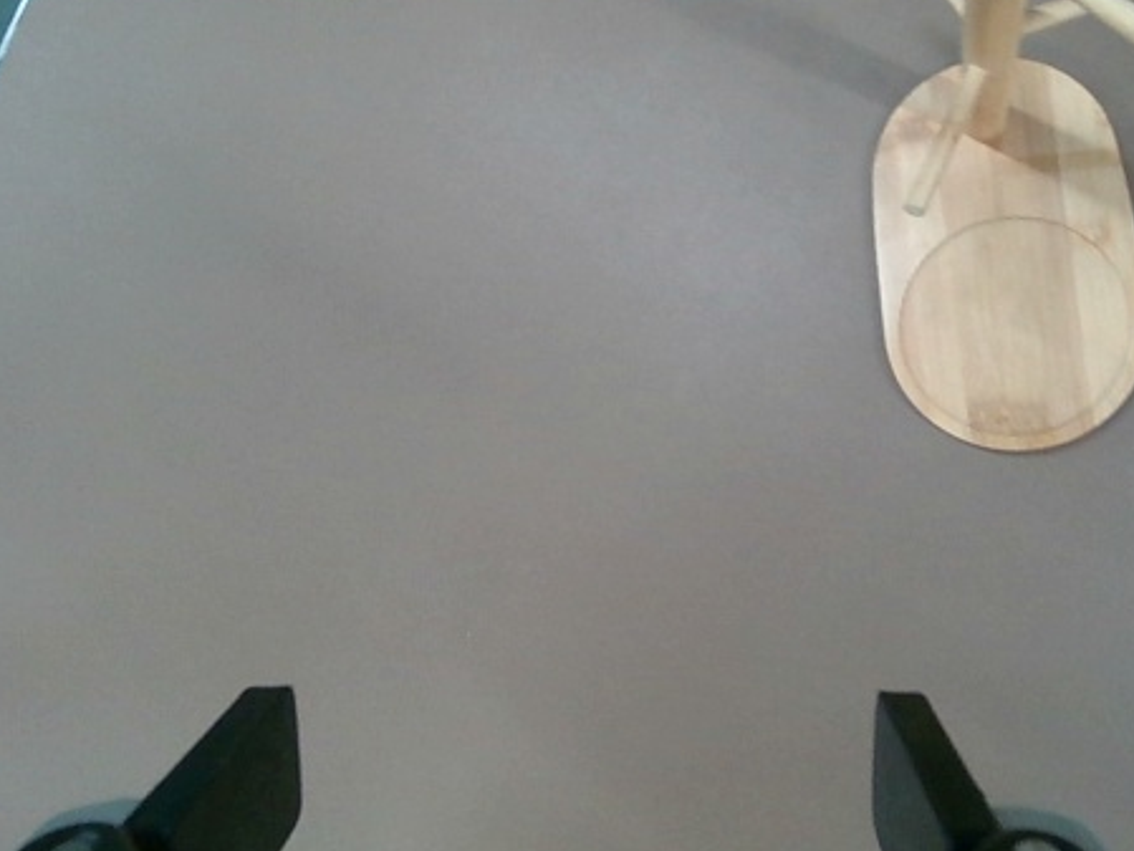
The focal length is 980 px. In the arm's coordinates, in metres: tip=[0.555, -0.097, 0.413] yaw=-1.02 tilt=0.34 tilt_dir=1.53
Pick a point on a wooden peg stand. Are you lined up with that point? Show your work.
Wooden peg stand: at (1006, 233)
Going straight down, the gripper lands at: (834, 548)
Offset right in the picture ~ 0.101 m
Offset up in the picture ~ 0.173 m
Picture right, in the arm's axes = (cos(yaw), sin(yaw)) = (cos(-1.02), sin(-1.02)) = (0.523, -0.852)
Picture up, in the arm's axes = (-sin(yaw), cos(yaw)) = (0.852, 0.523)
Move = offset right * picture right + offset up * picture up = 0.101 * (0.523, -0.852) + 0.173 * (0.852, 0.523) = (0.200, 0.004) m
New position = tip + move = (0.555, -0.097) + (0.200, 0.004) = (0.755, -0.093) m
Distance to move = sqrt(0.200**2 + 0.004**2) = 0.200 m
Lined up (within 0.02 m)? 0.200 >= 0.02, so no
